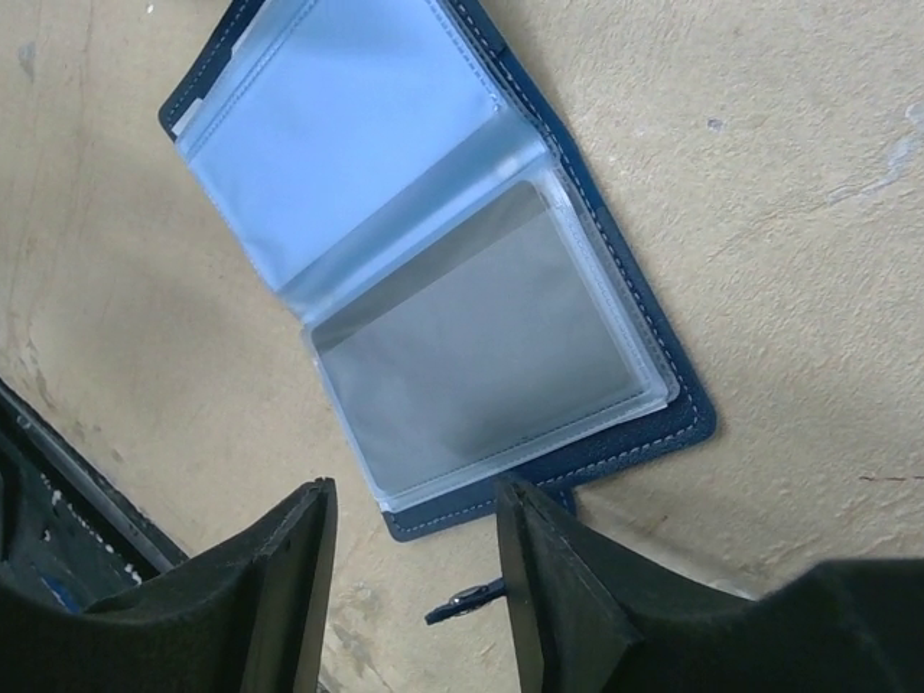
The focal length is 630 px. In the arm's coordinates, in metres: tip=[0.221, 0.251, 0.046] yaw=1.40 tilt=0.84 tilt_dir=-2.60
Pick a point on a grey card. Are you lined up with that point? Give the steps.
Grey card: pixel (482, 347)
Where the gripper would land if it went straight down: (474, 437)
Gap right in the image ~ 0.002 m
Gap up in the image ~ 0.025 m
Image right, in the arm's axes = (cos(yaw), sin(yaw)) = (cos(1.40), sin(1.40)) = (0.170, 0.985)
Image up, in the arm's axes = (-sin(yaw), cos(yaw)) = (-0.985, 0.170)
Move = gap right * image right + gap up * image up = 0.002 * (0.170, 0.985) + 0.025 * (-0.985, 0.170) = (-0.024, 0.006) m
Target = tip + move = (0.221, 0.251) + (-0.024, 0.006) = (0.197, 0.257) m
Length of the move = sqrt((-0.024)**2 + 0.006**2) = 0.025 m
Lined up (within 0.02 m)? 0.025 >= 0.02, so no
